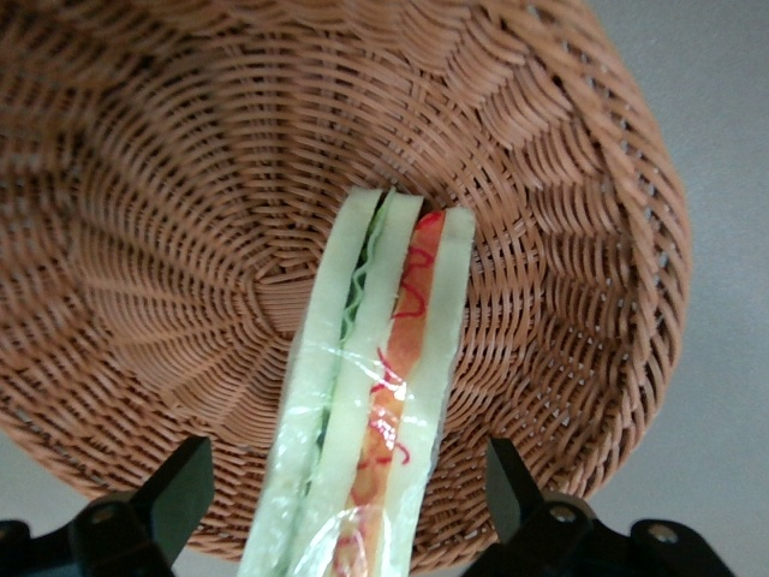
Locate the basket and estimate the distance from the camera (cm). (168, 228), 20.0 centimetres
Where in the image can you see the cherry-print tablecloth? Not in view.
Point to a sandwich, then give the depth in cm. (374, 397), 14.7 centimetres
